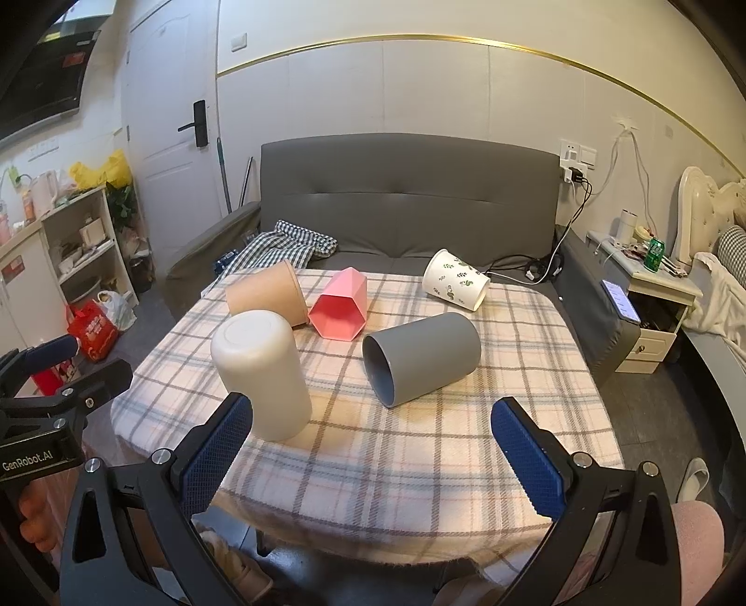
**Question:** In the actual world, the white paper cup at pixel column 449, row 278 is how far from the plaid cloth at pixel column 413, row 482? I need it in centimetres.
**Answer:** roughly 26.4 centimetres

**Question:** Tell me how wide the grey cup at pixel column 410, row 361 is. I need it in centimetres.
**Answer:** roughly 6.5 centimetres

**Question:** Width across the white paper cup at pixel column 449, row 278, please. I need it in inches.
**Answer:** roughly 2.3 inches

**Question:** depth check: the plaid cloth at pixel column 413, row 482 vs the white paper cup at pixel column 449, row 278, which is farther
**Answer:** the white paper cup

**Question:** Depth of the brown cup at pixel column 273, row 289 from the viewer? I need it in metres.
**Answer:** roughly 0.313 metres

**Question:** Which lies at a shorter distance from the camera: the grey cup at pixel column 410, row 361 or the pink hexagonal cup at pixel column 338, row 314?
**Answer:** the grey cup

